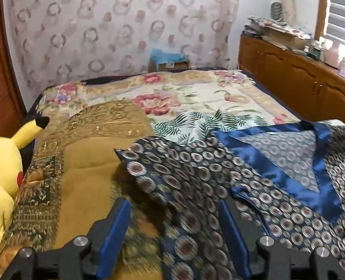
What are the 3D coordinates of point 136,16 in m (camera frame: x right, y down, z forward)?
(-0.331, -1.134, 1.548)

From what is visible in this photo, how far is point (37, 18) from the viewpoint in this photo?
47.71 inches

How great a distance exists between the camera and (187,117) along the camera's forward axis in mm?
817

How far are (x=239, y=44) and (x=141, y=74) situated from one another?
4.520ft

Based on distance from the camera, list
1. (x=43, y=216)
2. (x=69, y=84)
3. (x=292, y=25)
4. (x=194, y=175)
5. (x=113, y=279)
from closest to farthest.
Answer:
1. (x=113, y=279)
2. (x=43, y=216)
3. (x=194, y=175)
4. (x=69, y=84)
5. (x=292, y=25)

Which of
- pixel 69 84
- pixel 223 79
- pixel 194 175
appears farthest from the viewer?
pixel 223 79

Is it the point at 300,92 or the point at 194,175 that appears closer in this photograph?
the point at 194,175

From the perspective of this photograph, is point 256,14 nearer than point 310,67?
No

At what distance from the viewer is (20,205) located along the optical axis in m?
0.16

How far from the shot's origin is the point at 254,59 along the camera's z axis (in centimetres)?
183.7

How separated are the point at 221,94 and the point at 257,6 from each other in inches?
61.87

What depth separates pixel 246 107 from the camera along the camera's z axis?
97.8 centimetres

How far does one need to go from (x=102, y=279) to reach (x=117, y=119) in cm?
23.5

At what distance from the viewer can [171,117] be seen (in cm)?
86.2

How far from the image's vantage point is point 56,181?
0.18 metres

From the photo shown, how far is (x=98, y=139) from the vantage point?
0.23 meters

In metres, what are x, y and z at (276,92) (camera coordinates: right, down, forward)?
(0.964, -0.459, 1.644)

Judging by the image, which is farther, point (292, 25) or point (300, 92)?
point (292, 25)

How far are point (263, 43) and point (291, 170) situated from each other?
5.996ft

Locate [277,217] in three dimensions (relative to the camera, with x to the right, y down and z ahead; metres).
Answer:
(0.128, 0.093, 0.204)

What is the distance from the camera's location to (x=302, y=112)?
137.2 cm

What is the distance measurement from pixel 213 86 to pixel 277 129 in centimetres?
89.8

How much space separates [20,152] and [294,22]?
2.39 m
